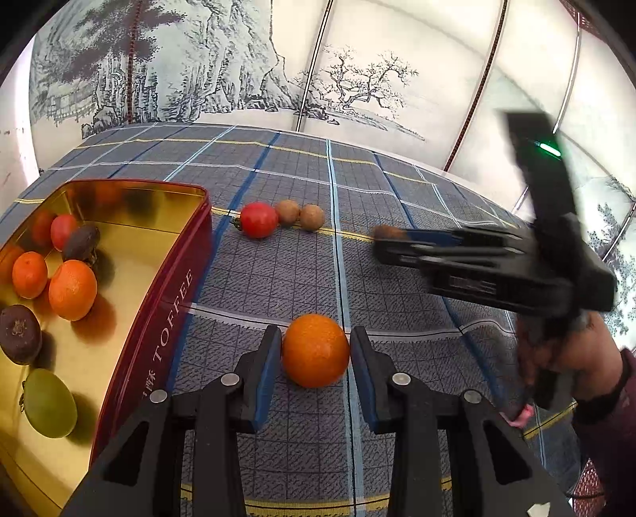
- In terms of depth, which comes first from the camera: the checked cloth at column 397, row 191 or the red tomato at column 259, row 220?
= red tomato
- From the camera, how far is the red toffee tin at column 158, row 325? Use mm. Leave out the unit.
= 97
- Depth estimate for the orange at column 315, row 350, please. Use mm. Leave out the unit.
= 105
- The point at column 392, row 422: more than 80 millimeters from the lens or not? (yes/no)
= no
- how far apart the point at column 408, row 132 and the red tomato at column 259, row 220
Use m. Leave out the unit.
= 0.639
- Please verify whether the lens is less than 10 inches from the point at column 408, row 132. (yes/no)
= no
